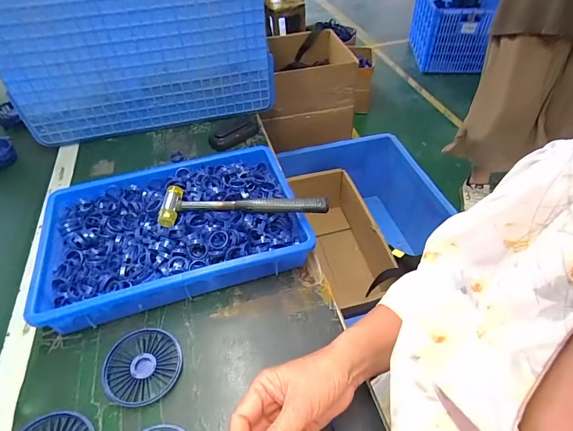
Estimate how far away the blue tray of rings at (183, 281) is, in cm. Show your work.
Edge pixels: (24, 313), (313, 229)
Real size ≈ 46.1 cm
Size in the image = √((313 − 24)² + (313 − 229)²) = 301 px
Focal length ≈ 350 px
Distance = focal length × real size / size in the image = 350 × 46.1 / 301 = 53.6 cm
